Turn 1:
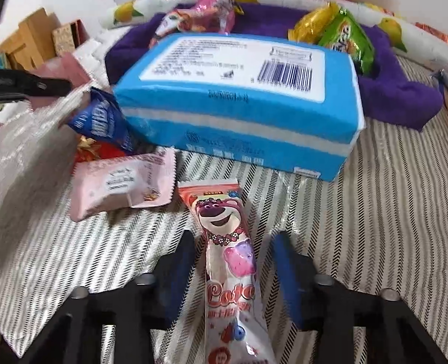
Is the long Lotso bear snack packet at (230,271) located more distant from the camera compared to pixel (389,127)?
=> no
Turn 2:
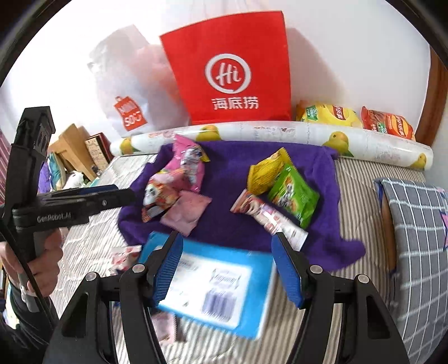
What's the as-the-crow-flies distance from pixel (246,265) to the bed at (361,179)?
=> It's about 10.6 inches.
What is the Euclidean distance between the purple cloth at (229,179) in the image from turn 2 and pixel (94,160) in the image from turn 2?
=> approx 32.7 inches
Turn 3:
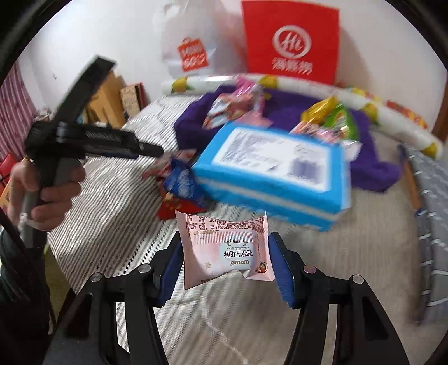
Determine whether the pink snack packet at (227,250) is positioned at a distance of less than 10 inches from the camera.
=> yes
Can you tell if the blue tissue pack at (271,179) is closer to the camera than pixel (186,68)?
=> yes
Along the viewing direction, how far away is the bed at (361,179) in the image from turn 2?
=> Around 9.9 inches.
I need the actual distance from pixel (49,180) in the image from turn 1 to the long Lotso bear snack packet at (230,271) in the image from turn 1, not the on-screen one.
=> I'd say 7.1 inches.
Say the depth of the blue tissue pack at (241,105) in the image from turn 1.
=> That's 4.5 inches.
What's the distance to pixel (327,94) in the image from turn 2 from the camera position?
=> Pixel (327,94) in the image from turn 2 sits about 13.1 inches away.
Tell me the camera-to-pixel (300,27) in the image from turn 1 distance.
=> It's about 9.1 inches away.
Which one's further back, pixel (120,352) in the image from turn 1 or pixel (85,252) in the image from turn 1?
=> Pixel (85,252) in the image from turn 1 is deeper.
